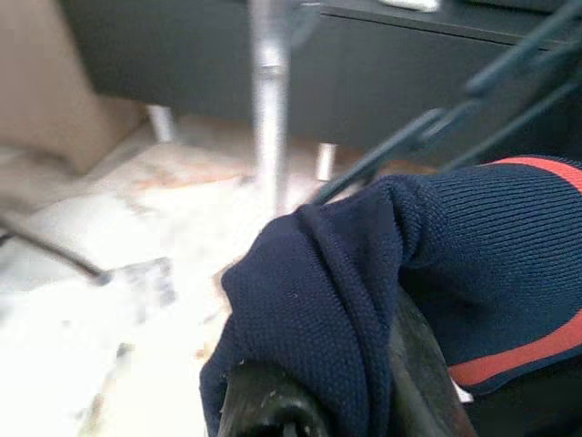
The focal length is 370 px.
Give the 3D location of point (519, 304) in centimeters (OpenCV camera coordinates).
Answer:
(4.7, 1.8, 7.7)

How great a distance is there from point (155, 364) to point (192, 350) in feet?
0.253

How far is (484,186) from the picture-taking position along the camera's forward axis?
0.076m

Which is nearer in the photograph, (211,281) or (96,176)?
(211,281)

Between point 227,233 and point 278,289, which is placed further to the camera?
point 227,233

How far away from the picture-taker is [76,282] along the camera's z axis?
89.5 cm

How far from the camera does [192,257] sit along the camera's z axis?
0.962 m

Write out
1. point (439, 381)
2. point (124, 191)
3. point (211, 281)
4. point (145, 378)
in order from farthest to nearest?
point (124, 191), point (211, 281), point (145, 378), point (439, 381)

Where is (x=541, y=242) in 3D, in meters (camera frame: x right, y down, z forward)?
(0.049, 0.005, 0.073)

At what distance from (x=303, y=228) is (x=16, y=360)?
0.961m

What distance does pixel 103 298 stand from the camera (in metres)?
0.870

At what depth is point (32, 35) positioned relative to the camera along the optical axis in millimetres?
885

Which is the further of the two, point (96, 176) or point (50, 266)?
point (96, 176)

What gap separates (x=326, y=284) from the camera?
62mm

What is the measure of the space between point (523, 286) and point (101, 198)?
1.198 m

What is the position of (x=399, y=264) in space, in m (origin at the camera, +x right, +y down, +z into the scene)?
(0.018, 0.008, 0.064)

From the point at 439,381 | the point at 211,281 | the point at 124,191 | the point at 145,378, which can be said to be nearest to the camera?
the point at 439,381

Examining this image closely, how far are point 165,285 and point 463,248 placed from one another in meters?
0.917

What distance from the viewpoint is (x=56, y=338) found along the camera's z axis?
2.633 feet

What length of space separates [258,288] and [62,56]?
1189mm

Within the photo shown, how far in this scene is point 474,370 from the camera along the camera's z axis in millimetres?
90

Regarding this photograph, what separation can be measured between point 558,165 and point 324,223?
5.8 centimetres

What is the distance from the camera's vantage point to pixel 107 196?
43.25 inches
